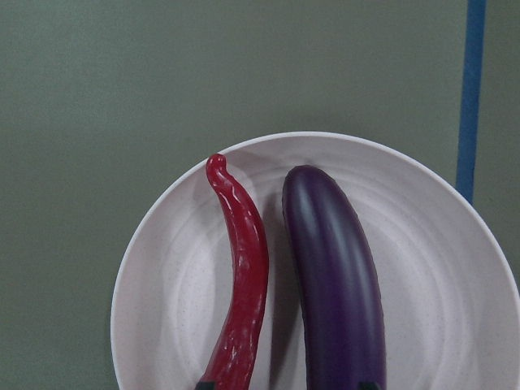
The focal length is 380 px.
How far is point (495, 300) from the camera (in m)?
0.192
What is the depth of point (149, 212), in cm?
21.0
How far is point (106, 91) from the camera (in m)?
0.249
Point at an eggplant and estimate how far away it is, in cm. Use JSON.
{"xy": [340, 296], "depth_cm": 18.1}
